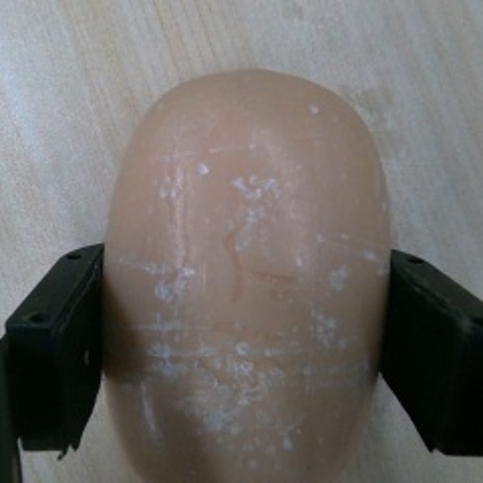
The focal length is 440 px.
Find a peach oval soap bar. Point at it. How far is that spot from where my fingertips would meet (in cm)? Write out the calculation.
Where the fingertips would meet: pixel (229, 266), depth: about 11.2 cm
Peach oval soap bar: pixel (250, 234), depth: about 6.8 cm
Forward = object depth - fingertip depth = 6.8 - 11.2 = -4.4 cm
Right of the fingertips: about 0.0 cm
Down from the fingertips: about -0.8 cm
Straight-line distance = sqrt(forward^2 + right^2 + down^2) = sqrt((-4.4)^2 + 0.0^2 + (-0.8)^2) = 4.5 cm
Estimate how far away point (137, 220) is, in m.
0.07
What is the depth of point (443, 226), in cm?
10.5
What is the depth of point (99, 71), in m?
0.10
